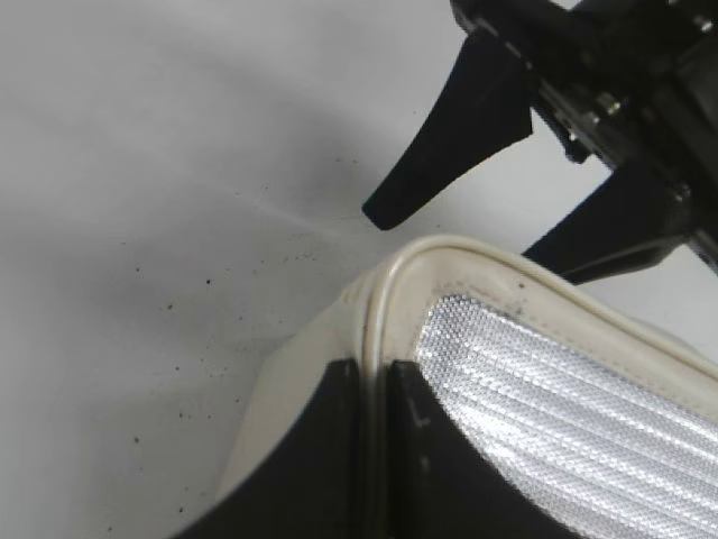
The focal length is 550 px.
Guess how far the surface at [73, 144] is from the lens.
0.185 meters.
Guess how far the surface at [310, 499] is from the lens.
0.070 meters.
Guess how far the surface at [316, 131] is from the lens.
0.215 meters.
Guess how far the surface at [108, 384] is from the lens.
0.175 meters.
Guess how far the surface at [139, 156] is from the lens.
0.191 meters.
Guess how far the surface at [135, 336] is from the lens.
0.180 meters.
